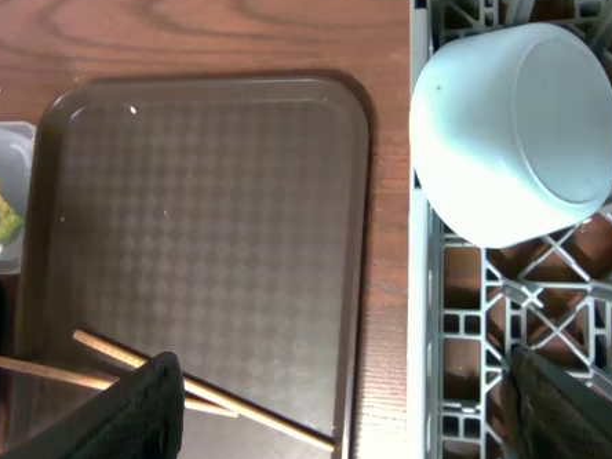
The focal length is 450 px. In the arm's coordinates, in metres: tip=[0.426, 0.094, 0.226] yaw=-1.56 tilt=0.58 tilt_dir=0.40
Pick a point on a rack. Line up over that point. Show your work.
Rack: at (430, 339)
Going straight down, the gripper lands at: (402, 322)
Gap right in the image: about 0.013 m
Gap up in the image: about -0.011 m
Image right, in the arm's axes = (cos(yaw), sin(yaw)) = (cos(-1.56), sin(-1.56)) = (0.011, -1.000)
Image up, in the arm's axes = (-sin(yaw), cos(yaw)) = (1.000, 0.011)
Move = gap right * image right + gap up * image up = 0.013 * (0.011, -1.000) + (-0.011) * (1.000, 0.011) = (-0.011, -0.013) m
Target = tip + move = (0.426, 0.094) + (-0.011, -0.013) = (0.415, 0.081) m
Length of the move = sqrt((-0.011)^2 + (-0.013)^2) = 0.017 m
Lined up already (within 0.02 m)? 0.017 < 0.02, so yes
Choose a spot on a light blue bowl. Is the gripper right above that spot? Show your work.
Light blue bowl: at (516, 131)
Going straight down, the gripper lands at: (402, 322)
Gap right in the image: about 0.054 m
Gap up in the image: about 0.087 m
Image right, in the arm's axes = (cos(yaw), sin(yaw)) = (cos(-1.56), sin(-1.56)) = (0.011, -1.000)
Image up, in the arm's axes = (-sin(yaw), cos(yaw)) = (1.000, 0.011)
Move = gap right * image right + gap up * image up = 0.054 * (0.011, -1.000) + 0.087 * (1.000, 0.011) = (0.088, -0.053) m
Target = tip + move = (0.426, 0.094) + (0.088, -0.053) = (0.514, 0.041) m
Length of the move = sqrt(0.088^2 + (-0.053)^2) = 0.103 m
Lined up (within 0.02 m)? 0.103 >= 0.02, so no
